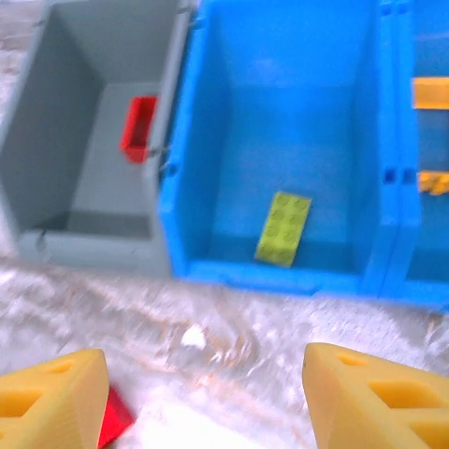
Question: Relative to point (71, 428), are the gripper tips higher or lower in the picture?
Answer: higher

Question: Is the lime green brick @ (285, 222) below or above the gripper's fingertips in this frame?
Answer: above

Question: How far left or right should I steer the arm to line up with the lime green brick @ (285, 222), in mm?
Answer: 74 mm right

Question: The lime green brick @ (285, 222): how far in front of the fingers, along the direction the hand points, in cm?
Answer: 22.0 cm

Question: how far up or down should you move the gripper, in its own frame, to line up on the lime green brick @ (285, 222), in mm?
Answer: 62 mm down

